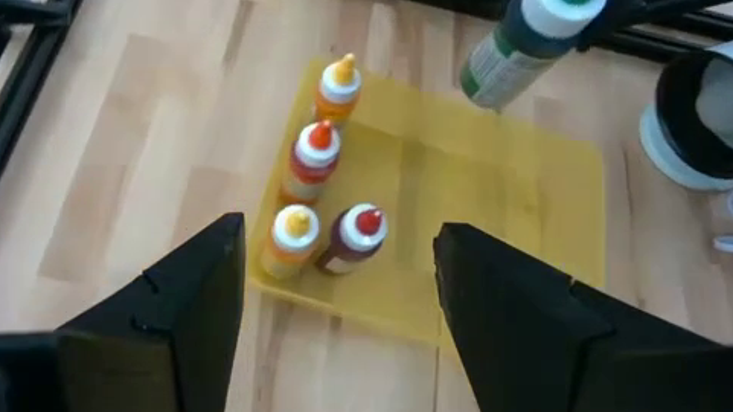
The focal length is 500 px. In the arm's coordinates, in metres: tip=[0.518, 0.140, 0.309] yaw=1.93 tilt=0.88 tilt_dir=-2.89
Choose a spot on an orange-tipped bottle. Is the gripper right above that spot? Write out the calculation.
Orange-tipped bottle: pixel (316, 148)
Going straight down, the gripper lands at: (268, 373)
Offset right in the picture ≈ 0.021 m
Offset up in the picture ≈ 0.124 m
Picture right, in the arm's axes = (cos(yaw), sin(yaw)) = (cos(1.93), sin(1.93)) = (-0.352, 0.936)
Picture up, in the arm's axes = (-sin(yaw), cos(yaw)) = (-0.936, -0.352)
Move = offset right × picture right + offset up × picture up = 0.021 × (-0.352, 0.936) + 0.124 × (-0.936, -0.352) = (-0.123, -0.024) m
Target = tip + move = (0.518, 0.140) + (-0.123, -0.024) = (0.395, 0.116) m
Length of the move = √((-0.123)² + (-0.024)²) = 0.125 m
Lined up (within 0.02 m)? 0.125 ≥ 0.02, so no
